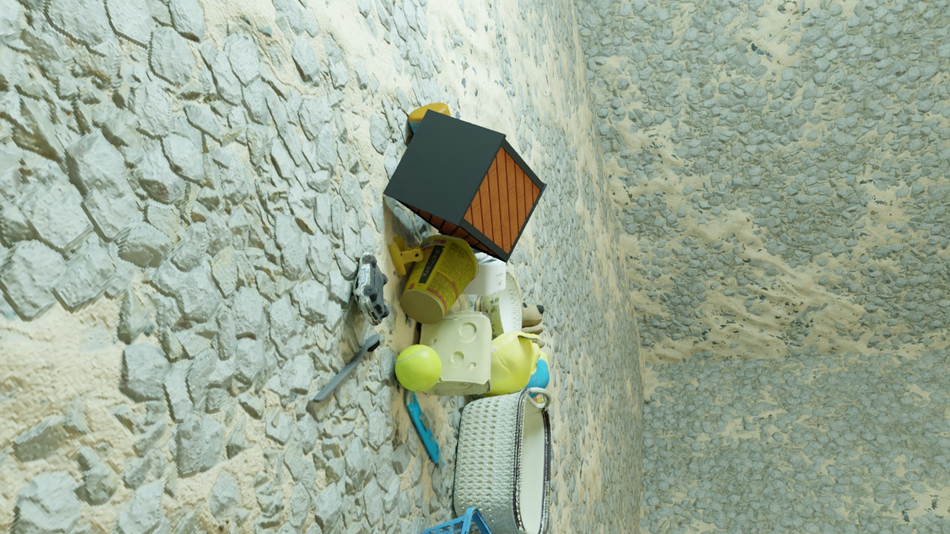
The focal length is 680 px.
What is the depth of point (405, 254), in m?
0.964
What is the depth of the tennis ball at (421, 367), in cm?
95.4
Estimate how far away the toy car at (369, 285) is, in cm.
87.6
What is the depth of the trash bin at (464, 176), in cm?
102.0
